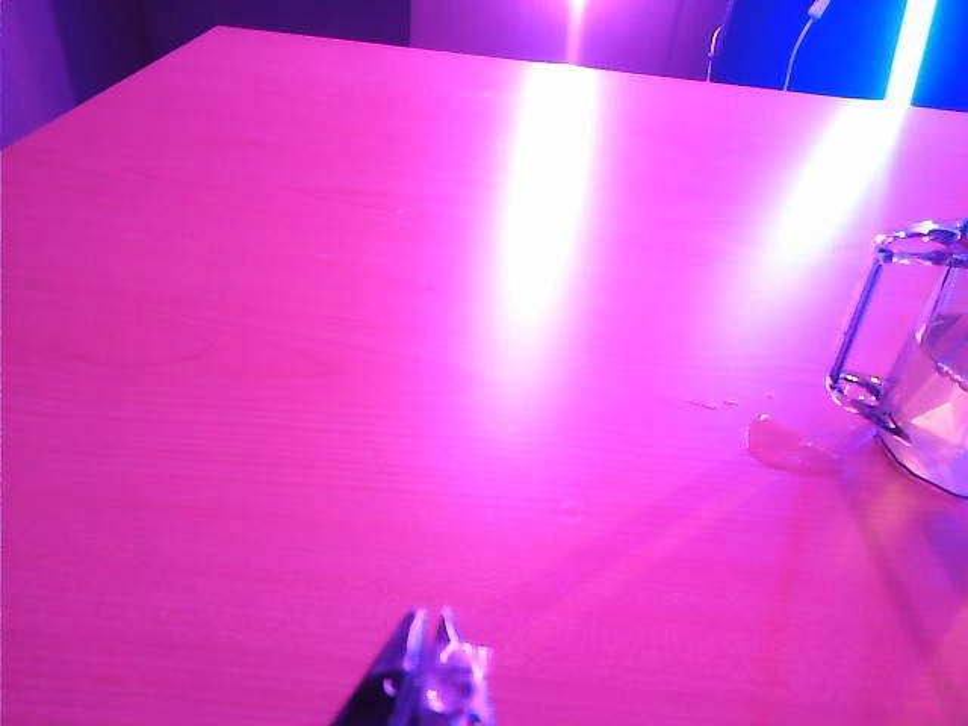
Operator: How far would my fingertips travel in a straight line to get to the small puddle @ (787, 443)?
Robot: roughly 26.4 centimetres
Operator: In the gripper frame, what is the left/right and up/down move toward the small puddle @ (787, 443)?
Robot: 14.1 centimetres right and 10.6 centimetres down
